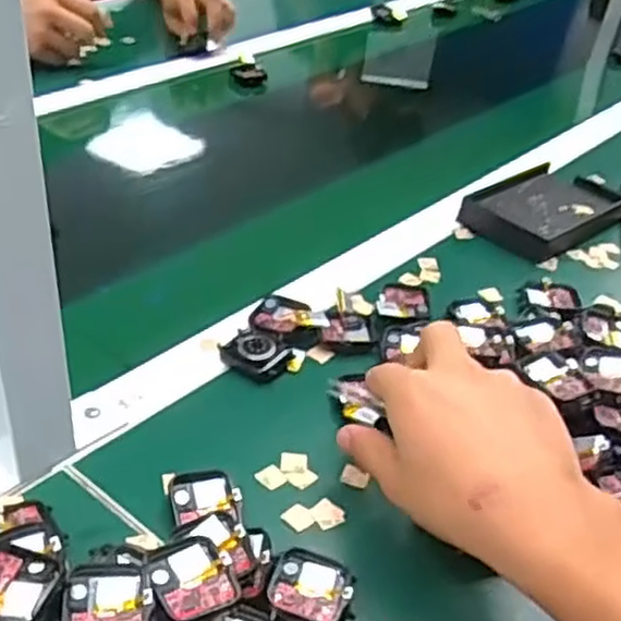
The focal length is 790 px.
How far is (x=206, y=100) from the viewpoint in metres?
1.133

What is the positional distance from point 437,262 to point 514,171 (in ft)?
0.569

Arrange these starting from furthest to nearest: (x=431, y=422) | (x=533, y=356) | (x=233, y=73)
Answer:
(x=233, y=73) > (x=533, y=356) > (x=431, y=422)

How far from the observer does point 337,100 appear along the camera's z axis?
175.9 centimetres

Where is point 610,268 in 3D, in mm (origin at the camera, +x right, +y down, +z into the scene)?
(251, -31, 707)

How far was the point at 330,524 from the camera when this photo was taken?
1.399 ft

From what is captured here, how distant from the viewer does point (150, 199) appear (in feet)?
7.232

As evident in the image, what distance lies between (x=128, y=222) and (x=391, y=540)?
6.371 feet

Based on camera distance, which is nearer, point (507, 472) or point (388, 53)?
point (507, 472)

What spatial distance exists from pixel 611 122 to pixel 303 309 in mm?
531

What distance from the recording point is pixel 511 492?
13.60 inches

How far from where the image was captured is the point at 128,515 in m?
0.410

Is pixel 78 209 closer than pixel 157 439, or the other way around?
pixel 157 439

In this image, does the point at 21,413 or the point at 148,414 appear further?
the point at 148,414

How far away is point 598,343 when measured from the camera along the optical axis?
0.573 m

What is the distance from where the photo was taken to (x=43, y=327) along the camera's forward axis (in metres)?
0.384

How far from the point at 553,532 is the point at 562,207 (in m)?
0.478

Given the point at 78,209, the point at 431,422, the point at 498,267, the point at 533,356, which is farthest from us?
the point at 78,209

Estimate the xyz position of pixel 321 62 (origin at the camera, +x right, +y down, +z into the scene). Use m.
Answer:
(0.017, -0.519, 1.792)

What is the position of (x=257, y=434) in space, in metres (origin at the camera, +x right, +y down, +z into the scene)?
(-0.033, 0.077, 0.484)

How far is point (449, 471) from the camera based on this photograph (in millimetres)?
356

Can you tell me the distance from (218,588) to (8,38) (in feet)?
0.801

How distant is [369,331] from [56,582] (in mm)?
317
